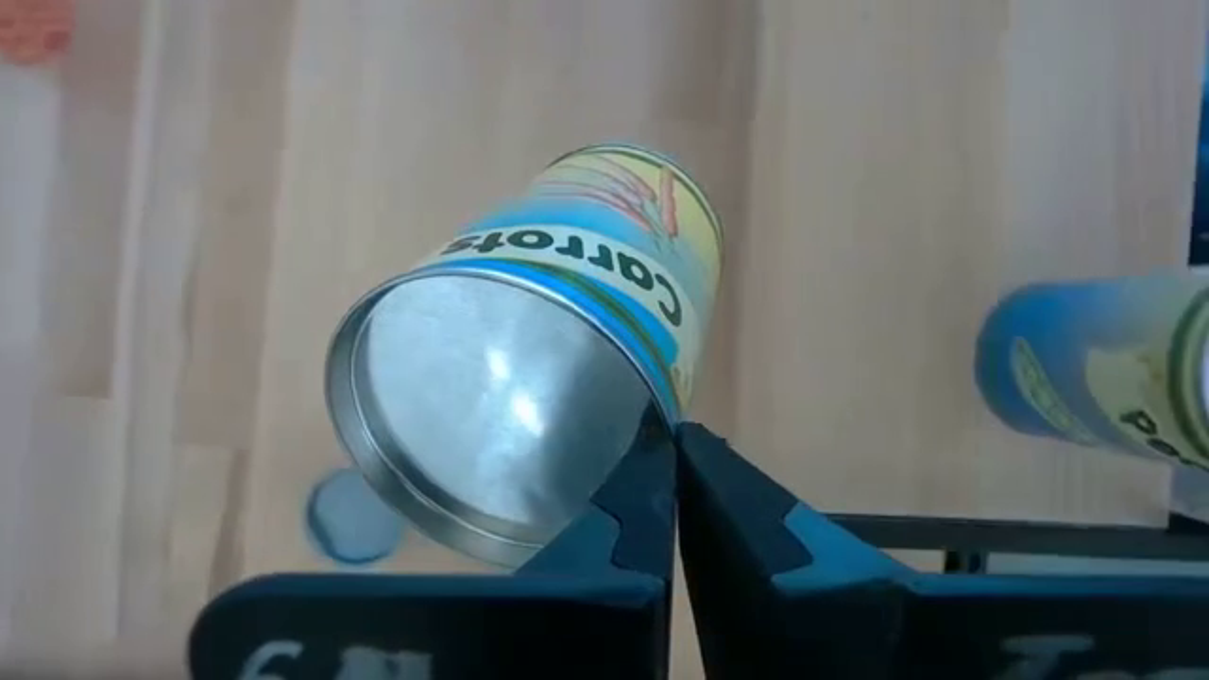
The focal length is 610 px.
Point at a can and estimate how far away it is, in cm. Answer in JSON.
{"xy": [1089, 357], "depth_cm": 20.6}
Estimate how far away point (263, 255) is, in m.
0.40
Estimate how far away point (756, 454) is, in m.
0.26
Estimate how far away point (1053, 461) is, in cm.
26.3
